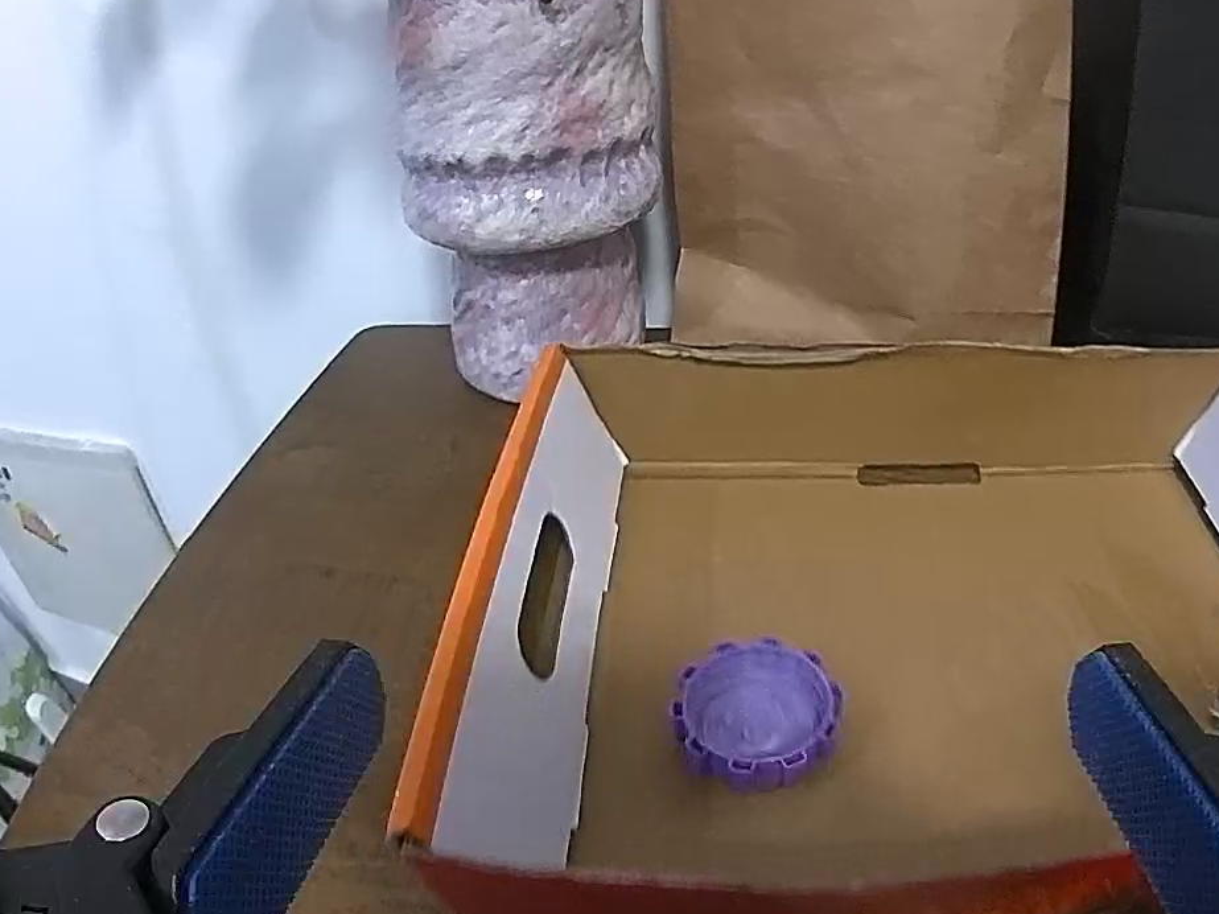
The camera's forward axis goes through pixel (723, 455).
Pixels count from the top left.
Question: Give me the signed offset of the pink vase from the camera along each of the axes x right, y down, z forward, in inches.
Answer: (-3.3, -4.3, 12.9)

